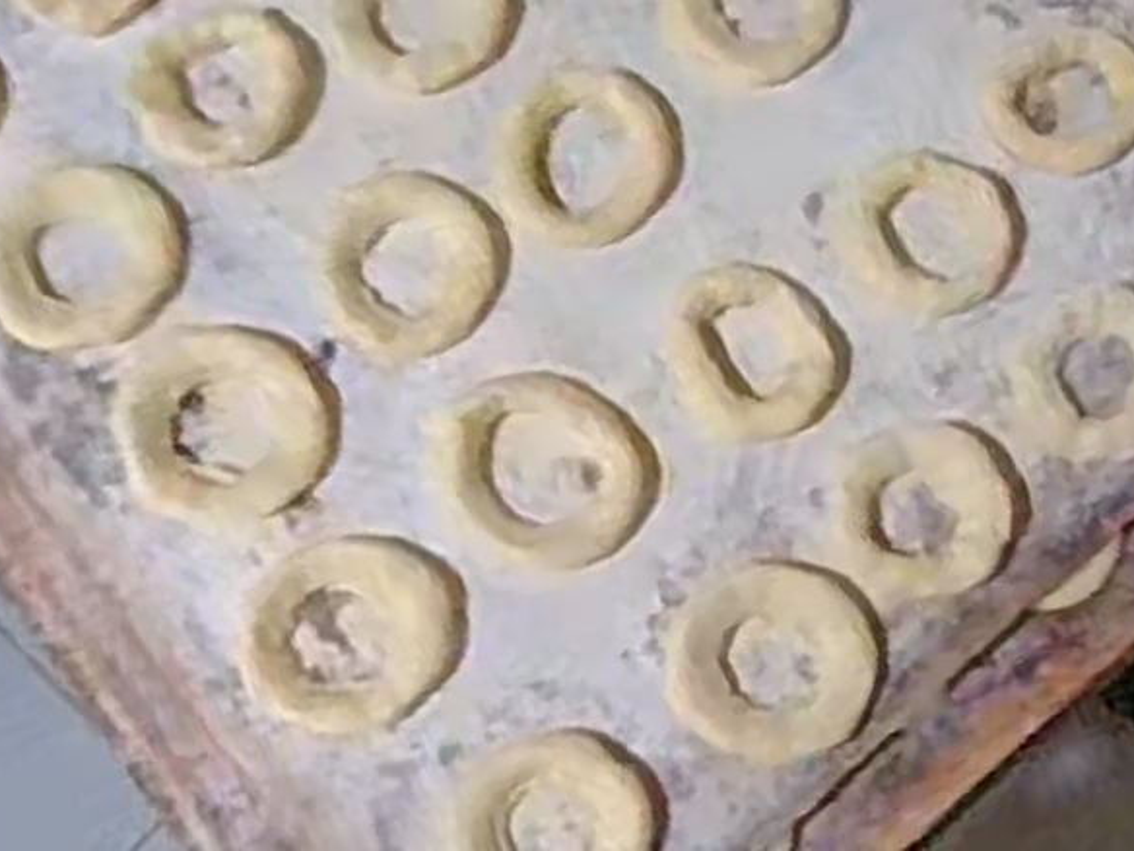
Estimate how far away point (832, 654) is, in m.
0.49
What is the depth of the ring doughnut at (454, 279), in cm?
51.8
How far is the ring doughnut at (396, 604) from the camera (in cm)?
49.2
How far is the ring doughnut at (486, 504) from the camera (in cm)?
50.6
